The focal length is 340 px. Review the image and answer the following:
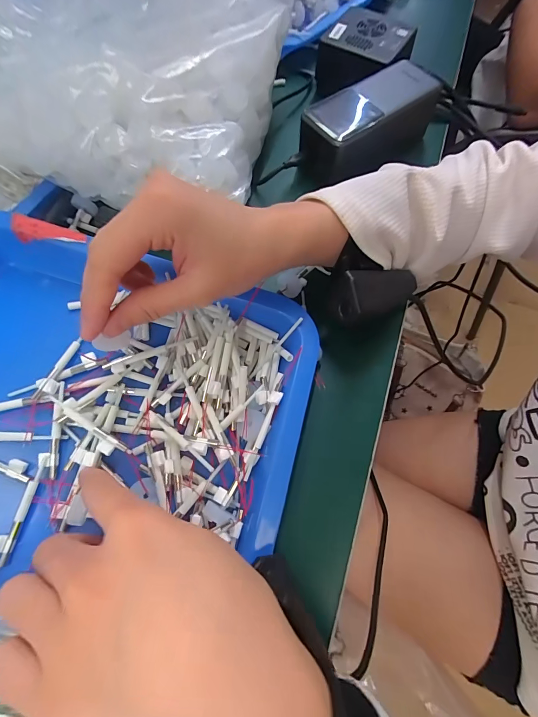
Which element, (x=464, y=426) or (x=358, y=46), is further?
(x=464, y=426)

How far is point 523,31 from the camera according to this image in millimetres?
471

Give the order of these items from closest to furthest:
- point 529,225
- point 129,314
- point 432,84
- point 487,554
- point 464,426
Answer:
point 129,314, point 529,225, point 432,84, point 487,554, point 464,426

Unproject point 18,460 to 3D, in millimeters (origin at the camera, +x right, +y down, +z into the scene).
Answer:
(-152, 62, 214)

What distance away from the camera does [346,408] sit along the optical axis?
0.835 feet

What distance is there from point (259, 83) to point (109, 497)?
1.062 ft

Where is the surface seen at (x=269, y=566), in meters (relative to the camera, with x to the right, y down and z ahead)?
(0.000, 0.107, 0.177)

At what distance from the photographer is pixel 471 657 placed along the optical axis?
1.086 ft

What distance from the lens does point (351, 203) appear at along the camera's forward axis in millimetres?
212

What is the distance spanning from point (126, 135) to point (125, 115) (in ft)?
0.041

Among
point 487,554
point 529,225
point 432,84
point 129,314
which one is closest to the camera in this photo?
point 129,314

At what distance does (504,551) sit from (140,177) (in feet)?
1.551

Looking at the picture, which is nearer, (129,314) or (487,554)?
(129,314)

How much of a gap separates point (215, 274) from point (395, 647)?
1.547ft

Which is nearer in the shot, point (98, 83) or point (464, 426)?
point (98, 83)

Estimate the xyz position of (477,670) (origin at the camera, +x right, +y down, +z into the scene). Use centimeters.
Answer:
(20.1, 30.1, 32.6)

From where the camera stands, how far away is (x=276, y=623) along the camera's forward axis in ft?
0.411

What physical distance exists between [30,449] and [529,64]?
0.780 metres

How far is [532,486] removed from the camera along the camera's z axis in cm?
30.3

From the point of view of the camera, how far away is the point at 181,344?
24.2cm

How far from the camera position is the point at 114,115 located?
24.5cm

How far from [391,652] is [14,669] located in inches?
16.69

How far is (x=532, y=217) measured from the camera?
238 millimetres
